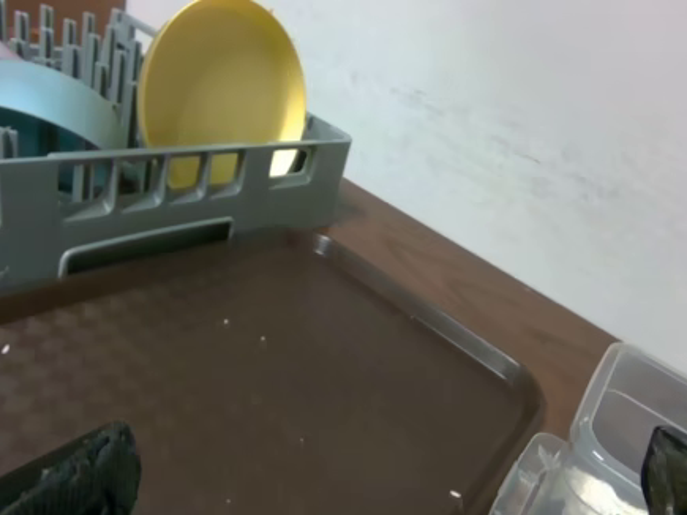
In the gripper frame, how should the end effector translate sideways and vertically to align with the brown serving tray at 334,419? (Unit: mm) Left 34 millimetres, then down 151 millimetres.
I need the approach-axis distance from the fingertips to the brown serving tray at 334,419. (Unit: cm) Approximately 19.7 centimetres.
